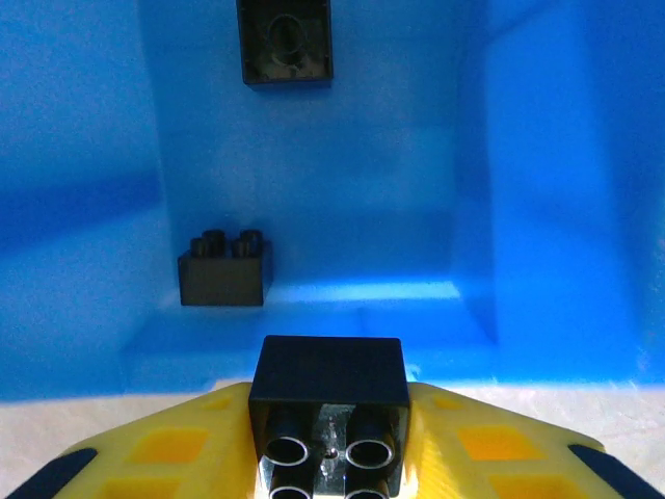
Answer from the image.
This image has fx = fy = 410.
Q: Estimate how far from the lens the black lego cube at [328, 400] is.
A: 8 cm
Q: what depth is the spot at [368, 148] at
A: 17 cm
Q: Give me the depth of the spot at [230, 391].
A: 8 cm
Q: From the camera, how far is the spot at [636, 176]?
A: 7 cm
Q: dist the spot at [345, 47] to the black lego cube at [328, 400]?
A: 14 cm
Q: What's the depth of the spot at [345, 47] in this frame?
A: 16 cm
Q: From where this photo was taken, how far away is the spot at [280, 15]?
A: 14 cm
